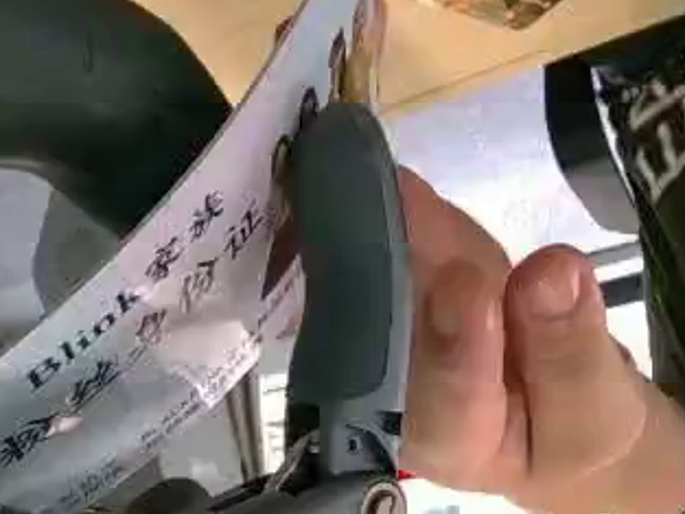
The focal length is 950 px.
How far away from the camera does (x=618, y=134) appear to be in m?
0.88

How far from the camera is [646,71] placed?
84.4 cm

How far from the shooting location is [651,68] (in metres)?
0.84

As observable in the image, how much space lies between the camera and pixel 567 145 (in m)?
0.94

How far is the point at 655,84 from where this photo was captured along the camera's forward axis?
0.84m

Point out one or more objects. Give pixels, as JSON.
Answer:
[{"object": "white printed card", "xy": [147, 313]}]
